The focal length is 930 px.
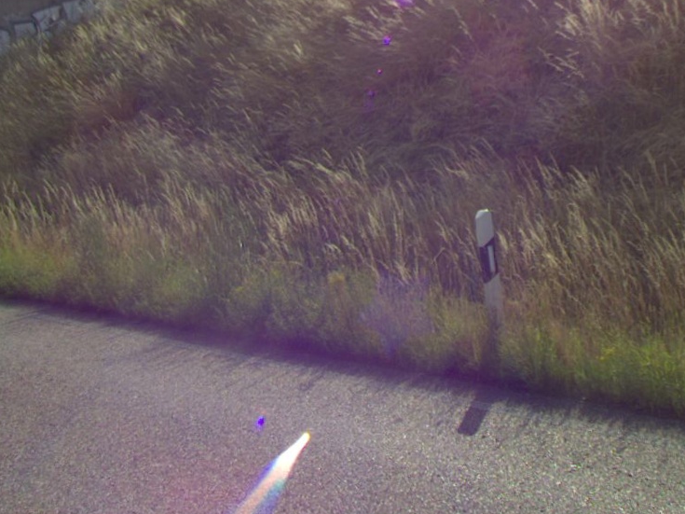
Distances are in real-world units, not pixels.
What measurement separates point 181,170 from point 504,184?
5.99m

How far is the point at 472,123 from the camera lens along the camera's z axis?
11966 mm

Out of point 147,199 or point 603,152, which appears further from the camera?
point 147,199

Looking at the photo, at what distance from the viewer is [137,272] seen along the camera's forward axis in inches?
359

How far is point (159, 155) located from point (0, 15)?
16.0 metres

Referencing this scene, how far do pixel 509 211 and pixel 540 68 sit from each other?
398 centimetres

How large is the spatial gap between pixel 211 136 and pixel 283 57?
3.68m

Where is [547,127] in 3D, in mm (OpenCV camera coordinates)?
(2487, -1522, 11158)

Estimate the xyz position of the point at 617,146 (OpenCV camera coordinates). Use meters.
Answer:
(3.14, -1.23, 10.56)

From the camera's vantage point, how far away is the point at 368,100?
14248 mm

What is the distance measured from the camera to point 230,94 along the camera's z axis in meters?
16.7

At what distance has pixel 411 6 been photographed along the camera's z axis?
53.7ft

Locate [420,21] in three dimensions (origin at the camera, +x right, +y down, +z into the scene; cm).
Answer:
(135, -391, 1563)

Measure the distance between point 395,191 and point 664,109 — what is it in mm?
3390

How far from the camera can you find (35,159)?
17.3 meters

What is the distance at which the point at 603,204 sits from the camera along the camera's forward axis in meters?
9.76

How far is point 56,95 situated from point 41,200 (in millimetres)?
5742

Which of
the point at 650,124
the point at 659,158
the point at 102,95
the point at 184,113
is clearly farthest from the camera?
the point at 102,95

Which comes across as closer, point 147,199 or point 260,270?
point 260,270

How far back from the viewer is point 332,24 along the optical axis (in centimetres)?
1688

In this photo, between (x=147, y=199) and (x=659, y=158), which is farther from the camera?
(x=147, y=199)

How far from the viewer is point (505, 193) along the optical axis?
10.1 metres

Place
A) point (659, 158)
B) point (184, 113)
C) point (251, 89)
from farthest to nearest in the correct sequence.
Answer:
point (184, 113) → point (251, 89) → point (659, 158)
